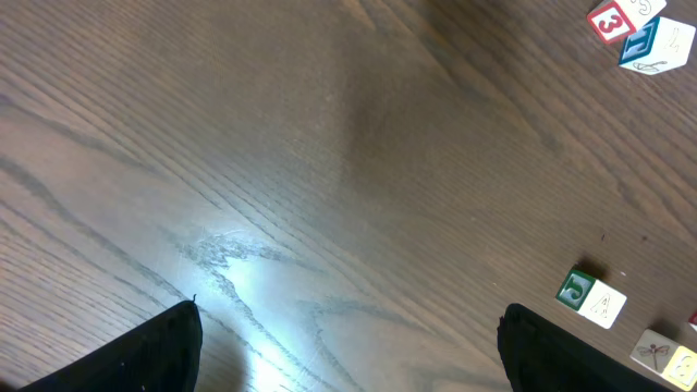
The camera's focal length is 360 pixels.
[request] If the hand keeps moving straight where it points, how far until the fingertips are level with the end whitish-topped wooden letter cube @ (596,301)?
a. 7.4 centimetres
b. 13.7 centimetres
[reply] b
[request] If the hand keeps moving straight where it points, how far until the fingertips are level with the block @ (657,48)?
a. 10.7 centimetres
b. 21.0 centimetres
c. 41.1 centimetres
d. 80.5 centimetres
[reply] b
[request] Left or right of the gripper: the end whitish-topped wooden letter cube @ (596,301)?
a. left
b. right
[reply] b
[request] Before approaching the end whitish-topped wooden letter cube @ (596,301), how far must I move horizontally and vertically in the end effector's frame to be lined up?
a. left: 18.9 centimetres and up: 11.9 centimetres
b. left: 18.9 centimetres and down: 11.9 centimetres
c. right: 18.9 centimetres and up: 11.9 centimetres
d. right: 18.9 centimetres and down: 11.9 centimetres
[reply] d
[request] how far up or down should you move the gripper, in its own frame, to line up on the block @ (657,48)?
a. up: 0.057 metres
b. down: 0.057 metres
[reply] a
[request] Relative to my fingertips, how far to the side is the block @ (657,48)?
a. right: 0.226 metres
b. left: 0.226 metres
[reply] a
